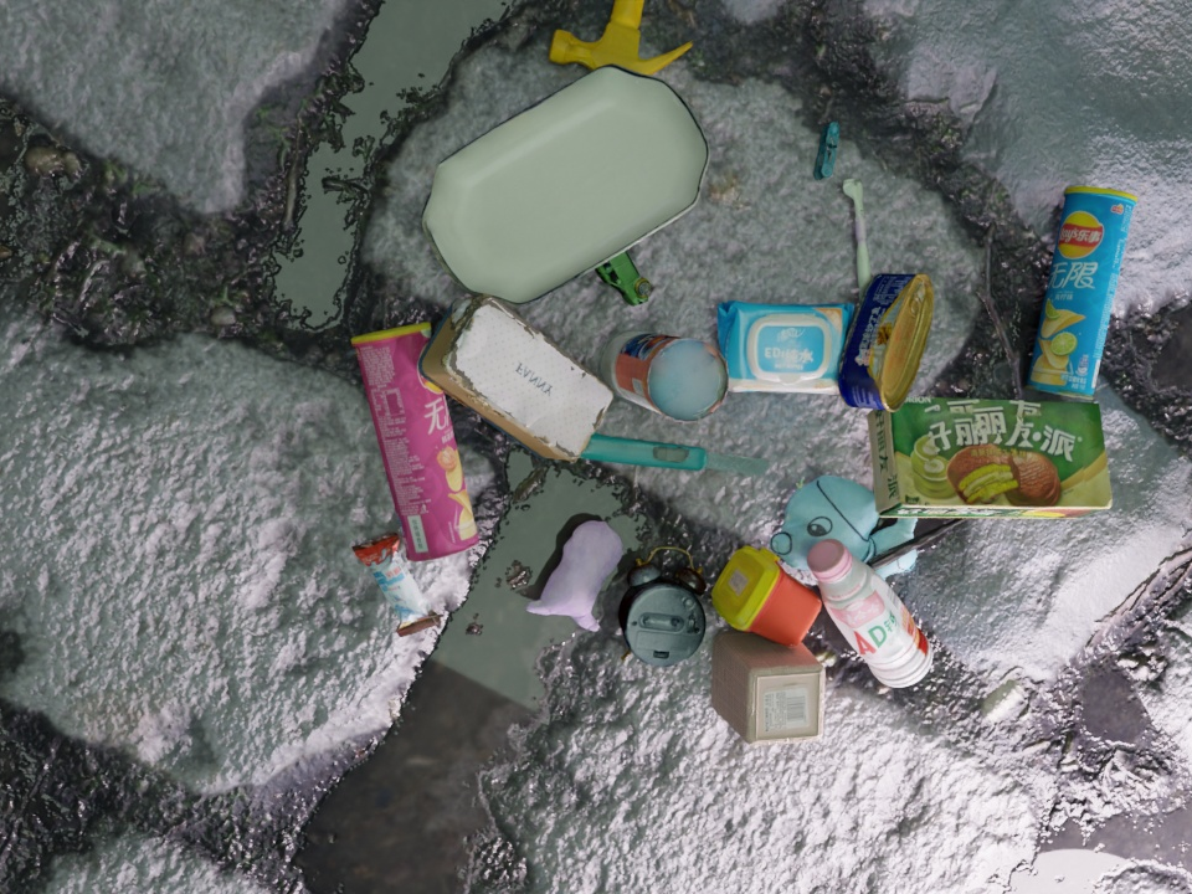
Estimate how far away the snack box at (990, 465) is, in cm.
116.3
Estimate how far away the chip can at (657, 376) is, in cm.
100.9
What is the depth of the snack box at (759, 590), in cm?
113.3
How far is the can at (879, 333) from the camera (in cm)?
111.5
